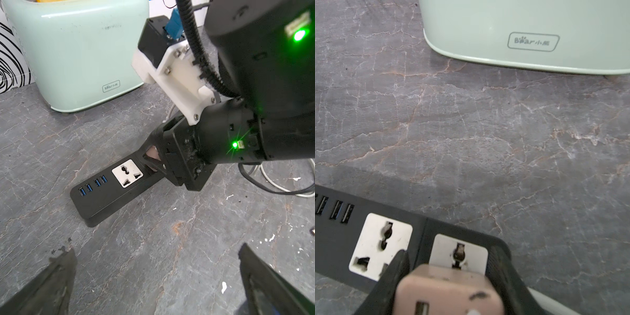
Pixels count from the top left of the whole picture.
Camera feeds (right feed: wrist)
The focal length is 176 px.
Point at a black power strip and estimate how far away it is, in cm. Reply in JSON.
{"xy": [316, 234], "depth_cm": 12.1}
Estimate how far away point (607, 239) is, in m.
0.129
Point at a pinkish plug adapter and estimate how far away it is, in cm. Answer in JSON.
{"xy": [442, 291], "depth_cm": 6.4}
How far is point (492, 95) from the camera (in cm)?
18.2
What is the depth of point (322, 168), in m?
0.173
